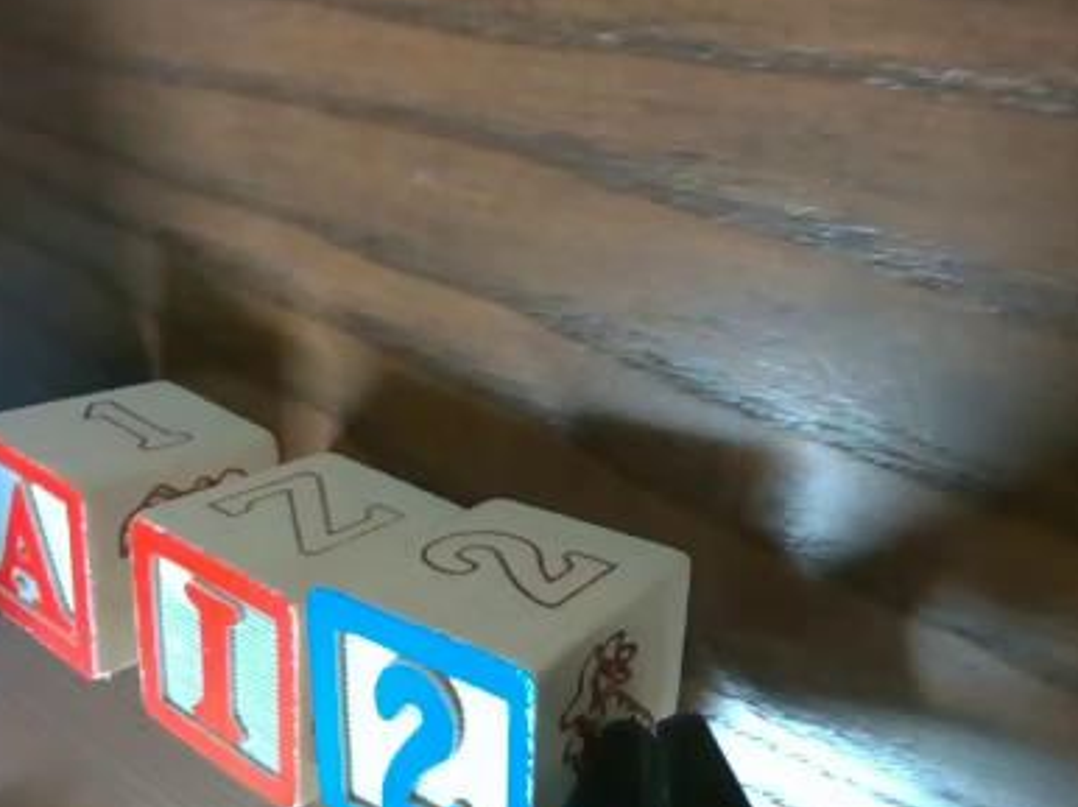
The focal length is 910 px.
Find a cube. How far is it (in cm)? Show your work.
Pixel: (82, 459)
Edge pixels: (0, 613), (163, 383)
Span in pixels = √((163 − 0)² + (613 − 383)²) = 282 px
True span ≈ 4.0 cm
Distance from the camera = focal length × true span / span in pixels = 910 × 4.0 / 282 = 12.9 cm
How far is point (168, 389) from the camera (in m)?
0.14
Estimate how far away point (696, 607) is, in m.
0.10
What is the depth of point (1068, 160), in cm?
7.5
